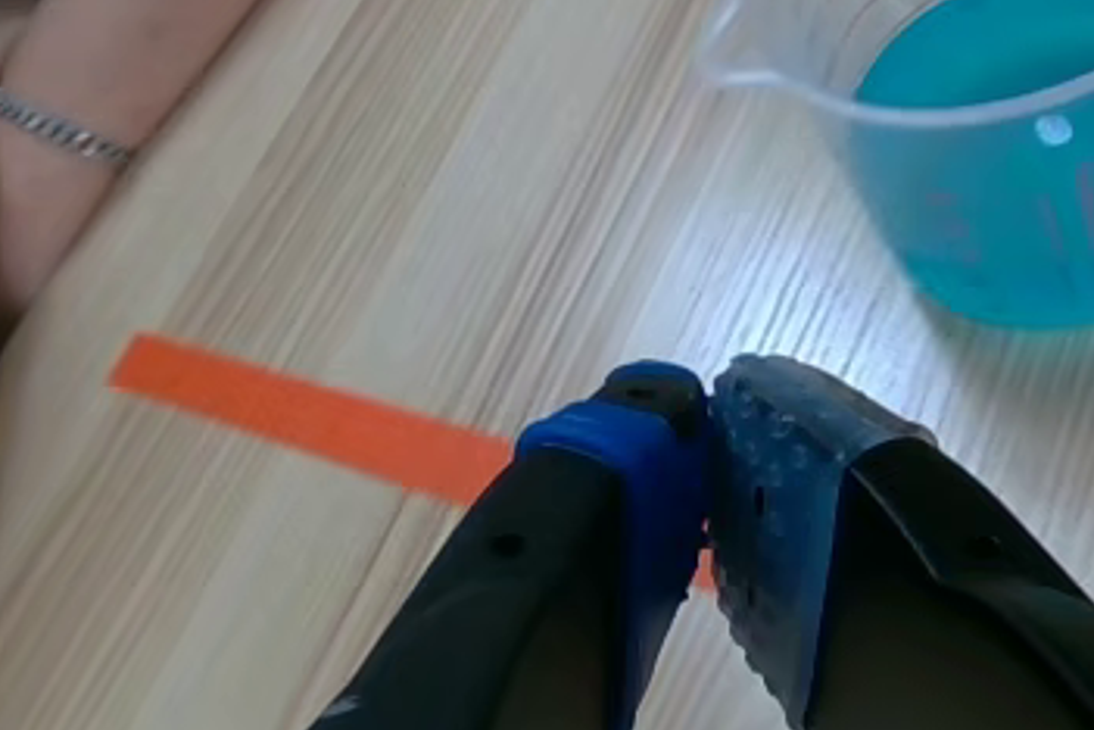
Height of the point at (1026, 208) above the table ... 2.1 inches
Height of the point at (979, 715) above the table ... 5.9 inches
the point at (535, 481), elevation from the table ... 6.2 inches
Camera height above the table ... 9.3 inches
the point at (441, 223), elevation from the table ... 0.0 inches
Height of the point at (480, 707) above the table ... 6.8 inches
